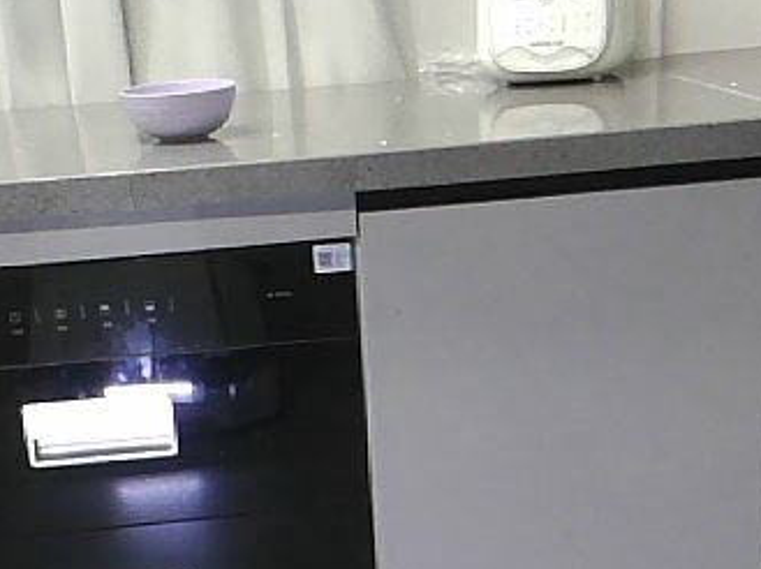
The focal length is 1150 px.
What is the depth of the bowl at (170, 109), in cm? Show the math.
True span ≈ 11.5 cm
Opposite edges: (126, 109), (230, 109)
Apparent span = 230 - 126 = 104 px
Depth = focal length * true span / apparent span = 1150 * 11.5 / 104 = 127.2 cm
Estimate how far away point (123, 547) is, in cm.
132.0
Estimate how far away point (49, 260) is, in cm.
119.1
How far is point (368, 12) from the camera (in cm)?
171.5
